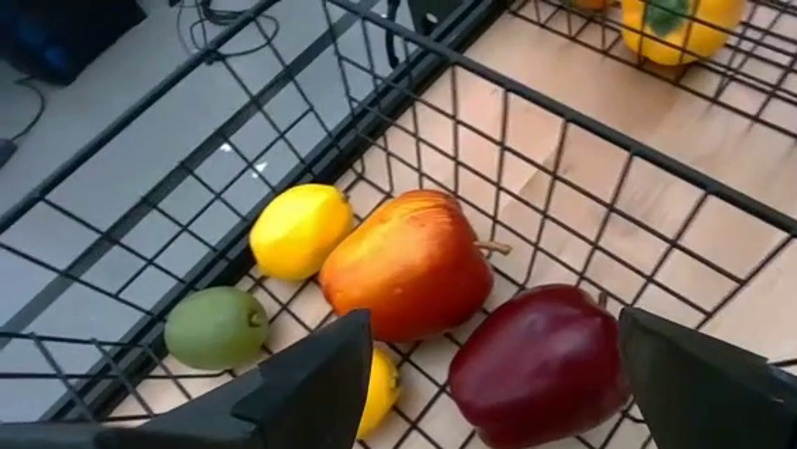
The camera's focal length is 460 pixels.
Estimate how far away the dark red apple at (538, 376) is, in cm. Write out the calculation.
Physical size ≈ 6.5 cm
Endpoints: (515, 296), (557, 439)
Apparent size = √((557 − 515)² + (439 − 296)²) = 149 px
Depth = focal length × physical size ÷ apparent size = 460 × 6.5 ÷ 149 = 20.1 cm
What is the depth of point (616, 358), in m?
0.195
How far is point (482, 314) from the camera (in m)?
0.270
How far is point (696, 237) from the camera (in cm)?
27.1
